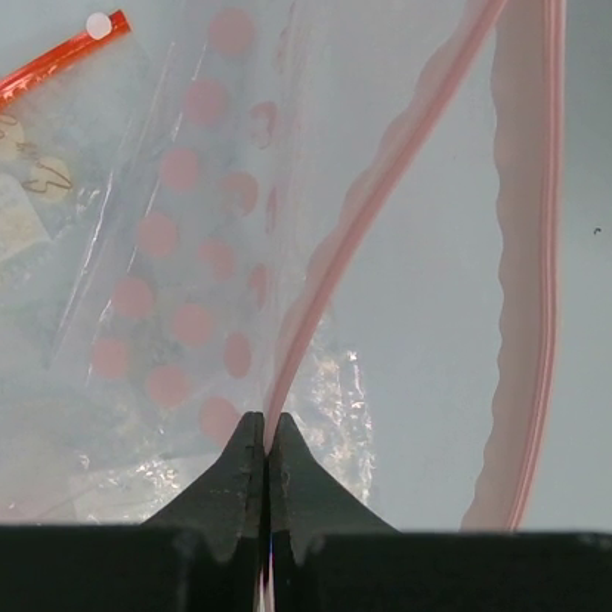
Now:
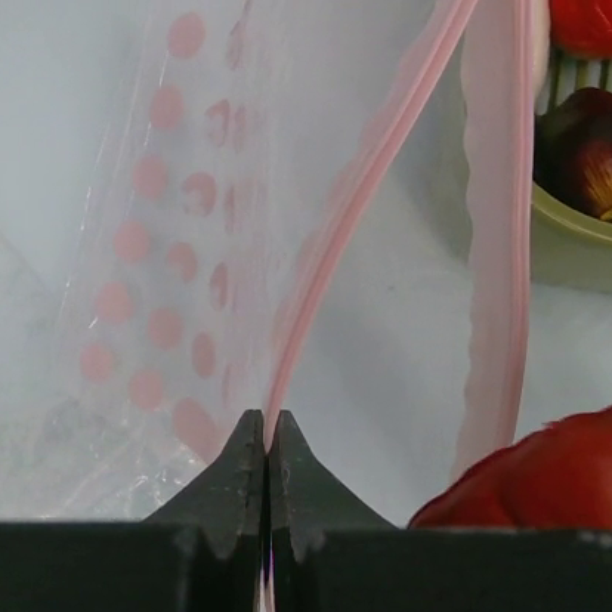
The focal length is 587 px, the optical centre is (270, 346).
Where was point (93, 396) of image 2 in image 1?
[237, 288]
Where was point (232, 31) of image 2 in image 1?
out of view
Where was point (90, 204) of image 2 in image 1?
[267, 65]
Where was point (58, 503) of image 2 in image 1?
[183, 391]
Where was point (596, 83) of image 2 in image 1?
out of view
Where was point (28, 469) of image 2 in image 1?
[157, 351]
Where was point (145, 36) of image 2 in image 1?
out of view
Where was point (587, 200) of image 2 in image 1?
out of view
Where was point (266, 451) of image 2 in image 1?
on the gripper
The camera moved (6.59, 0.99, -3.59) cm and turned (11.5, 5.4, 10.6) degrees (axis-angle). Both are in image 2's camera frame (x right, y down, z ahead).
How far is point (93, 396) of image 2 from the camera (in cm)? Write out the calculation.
In image 1: (237, 288)
Lens distortion: small
Corrected for the turn = (237, 288) rotated by (-11.5, -5.4, -10.6) degrees = (182, 418)
Disparity in x = 182 - 93 = 89 px
Pixels from centre = 182 - 270 = -88 px
Depth = (focal length * move right - pixels from centre * move ahead) / disparity = (587 * 6.59 - (-88) * (-3.59)) / 89 = (3868.33 - 315.92) / 89 = 3552.41 / 89 = 39.9 cm
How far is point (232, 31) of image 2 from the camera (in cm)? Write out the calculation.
In image 1: out of view, so can't triangulate
Depth by eye: about 41.3 cm
